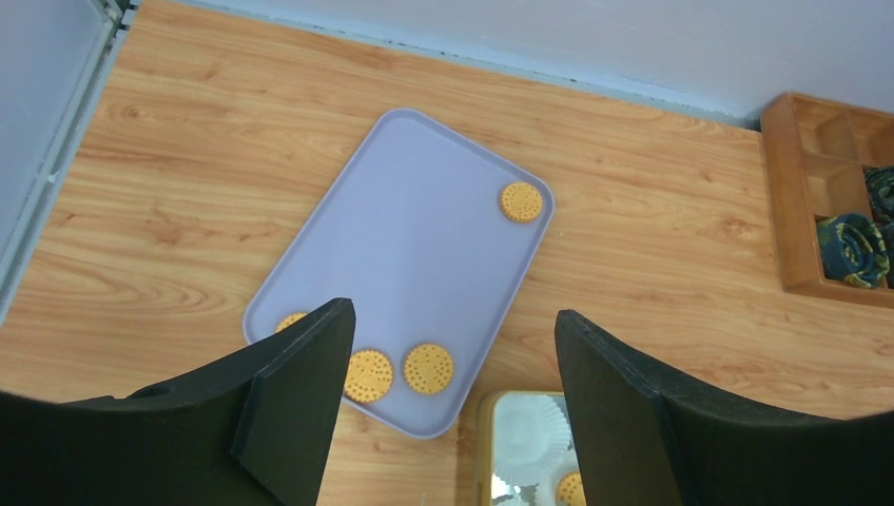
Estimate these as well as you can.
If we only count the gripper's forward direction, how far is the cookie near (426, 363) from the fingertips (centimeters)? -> 12.1 cm.
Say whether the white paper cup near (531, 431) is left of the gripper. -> No.
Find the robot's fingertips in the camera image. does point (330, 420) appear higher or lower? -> Lower.
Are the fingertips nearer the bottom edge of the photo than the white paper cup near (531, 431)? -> No.
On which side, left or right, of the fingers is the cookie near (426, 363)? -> Left.
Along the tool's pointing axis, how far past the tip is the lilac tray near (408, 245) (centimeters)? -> 23.4 cm.
